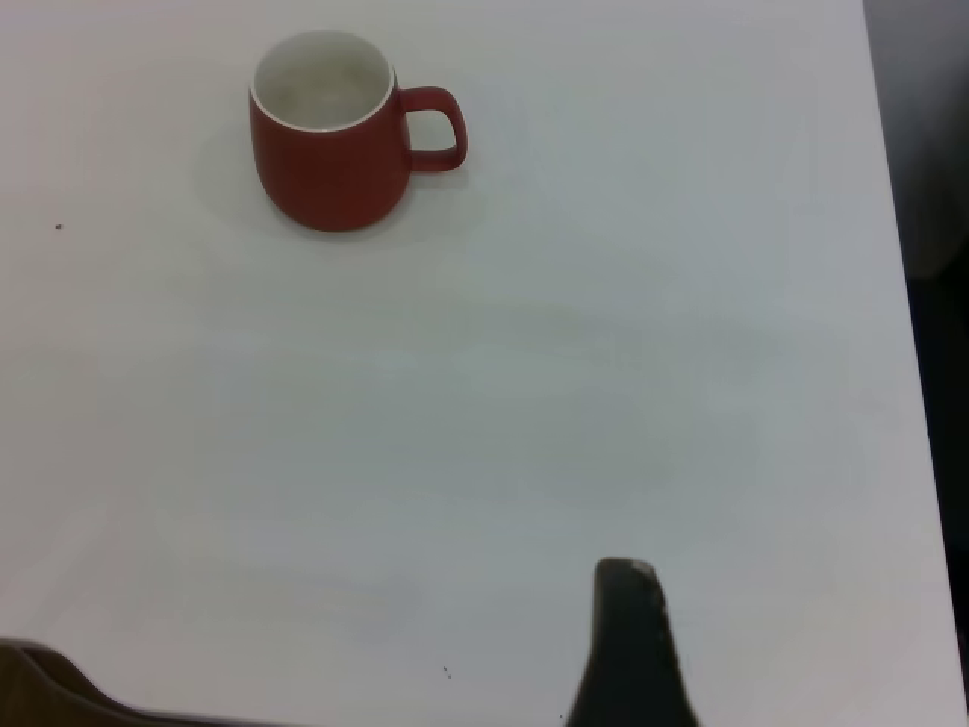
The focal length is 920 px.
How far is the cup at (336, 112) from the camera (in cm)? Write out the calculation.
Physical span ≈ 11.2 cm
Edges: (287, 39), (398, 202)
Span in pixels = √((398 - 287)² + (202 - 39)²) = 197 px
Distance = focal length × physical span / span in pixels = 920 × 11.2 / 197 = 52.3 cm
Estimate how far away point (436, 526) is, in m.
0.49
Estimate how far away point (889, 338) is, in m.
0.56
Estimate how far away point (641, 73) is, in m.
0.65
